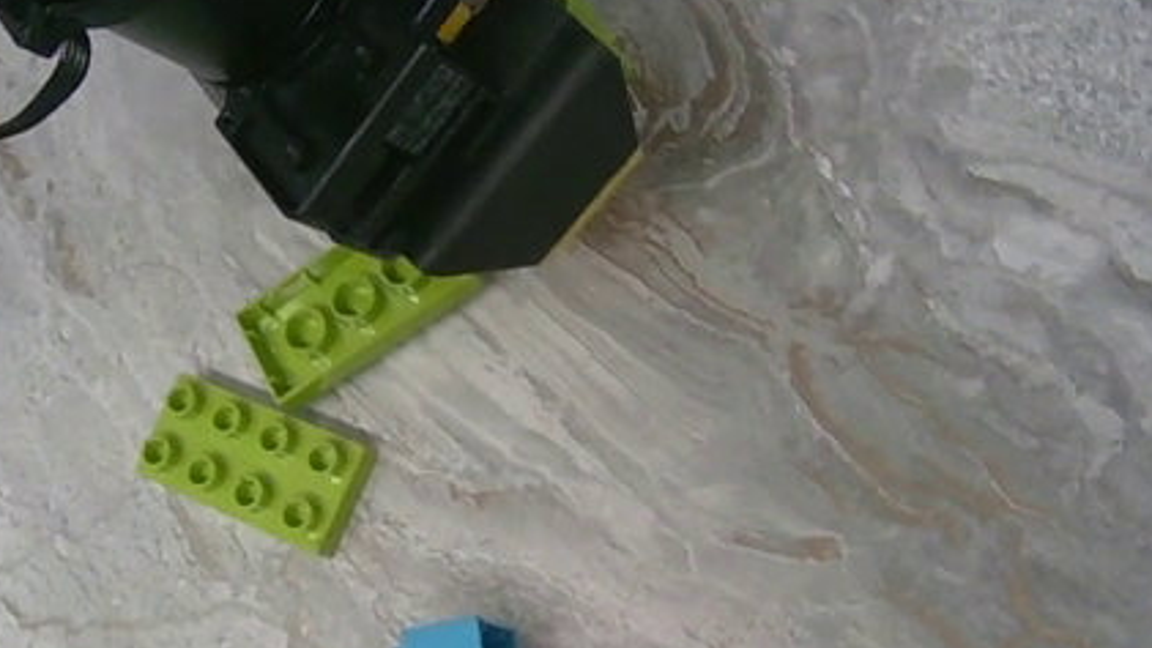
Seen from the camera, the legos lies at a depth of 29 centimetres.
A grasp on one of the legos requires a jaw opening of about 3 centimetres.
